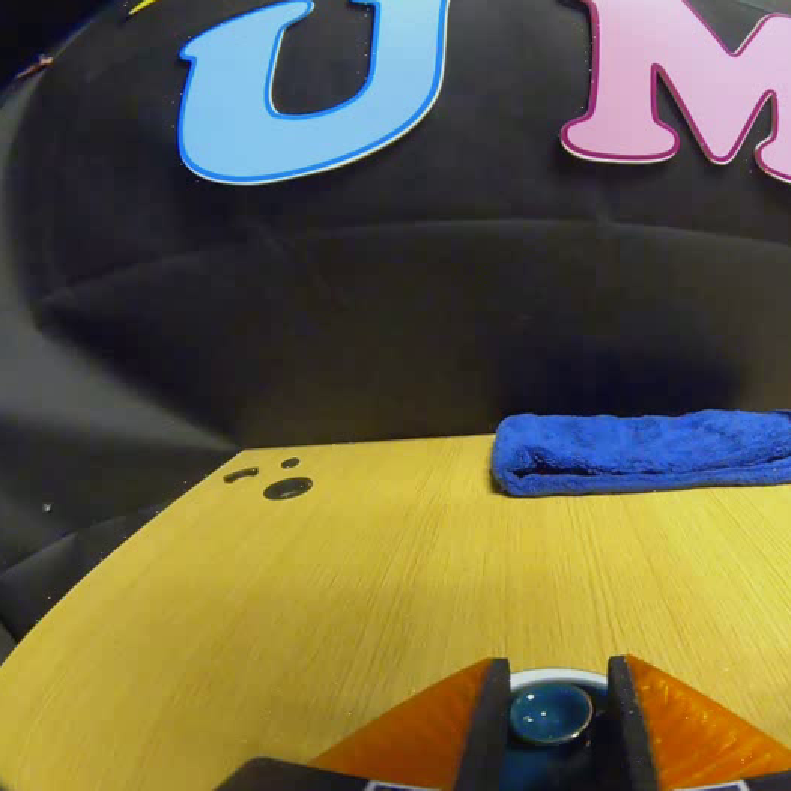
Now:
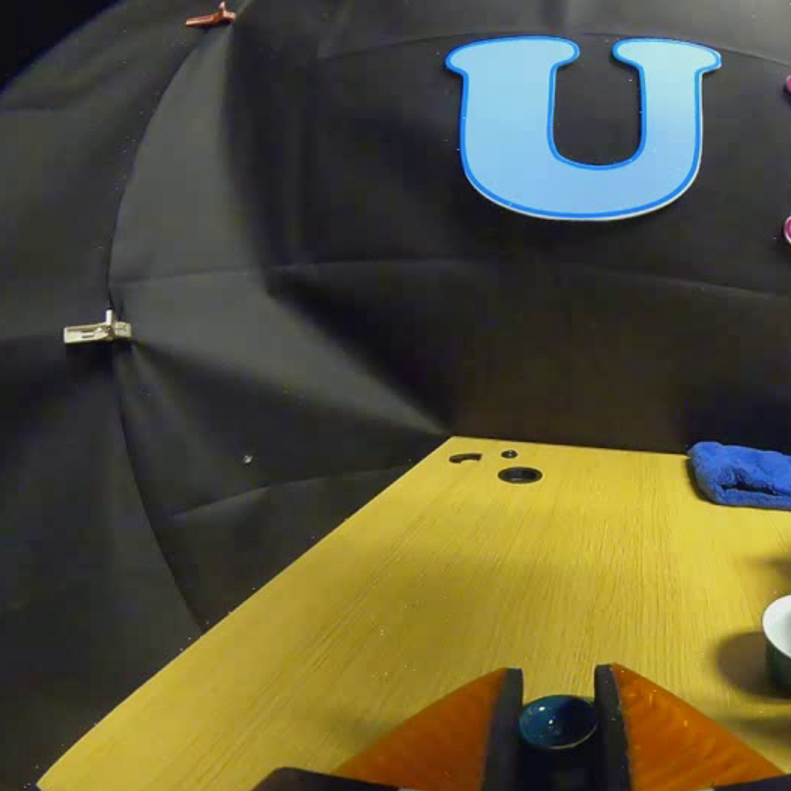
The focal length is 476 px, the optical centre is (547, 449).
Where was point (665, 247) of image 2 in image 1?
[412, 188]
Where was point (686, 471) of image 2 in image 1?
[489, 456]
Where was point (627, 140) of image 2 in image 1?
[353, 78]
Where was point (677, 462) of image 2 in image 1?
[484, 445]
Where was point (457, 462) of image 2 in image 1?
[231, 481]
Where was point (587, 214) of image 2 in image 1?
[307, 168]
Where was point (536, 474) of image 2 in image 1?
[307, 484]
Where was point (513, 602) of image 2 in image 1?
[220, 668]
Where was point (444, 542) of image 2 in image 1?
[180, 589]
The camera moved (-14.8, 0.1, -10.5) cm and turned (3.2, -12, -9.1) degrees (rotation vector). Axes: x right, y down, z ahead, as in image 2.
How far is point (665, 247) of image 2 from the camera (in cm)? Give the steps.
In image 1: (412, 188)
Lens distortion: too large to triangulate
Estimated depth: about 52.0 cm
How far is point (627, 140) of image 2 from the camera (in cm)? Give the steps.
In image 1: (353, 78)
Lens distortion: too large to triangulate
Estimated depth: about 45.3 cm
